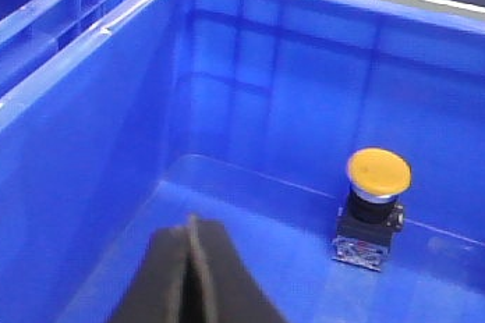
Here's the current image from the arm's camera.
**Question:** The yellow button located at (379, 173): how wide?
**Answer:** 38 millimetres

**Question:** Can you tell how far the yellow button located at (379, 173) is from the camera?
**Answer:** 422 millimetres

